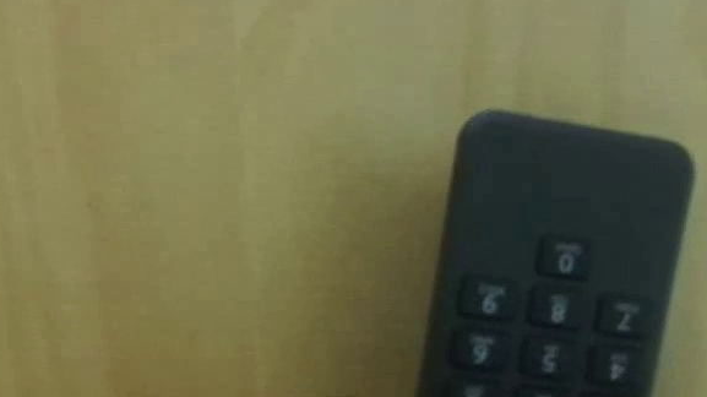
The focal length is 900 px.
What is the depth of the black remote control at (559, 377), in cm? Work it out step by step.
Real span ≈ 4.5 cm
Edge pixels: (425, 353), (648, 393)
Span in the image = √((648 − 425)² + (393 − 353)²) = 227 px
Distance from the camera = focal length × real span ÷ span in the image = 900 × 4.5 ÷ 227 = 17.8 cm
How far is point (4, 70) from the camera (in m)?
0.182
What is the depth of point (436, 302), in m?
0.171
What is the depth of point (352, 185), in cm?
19.4
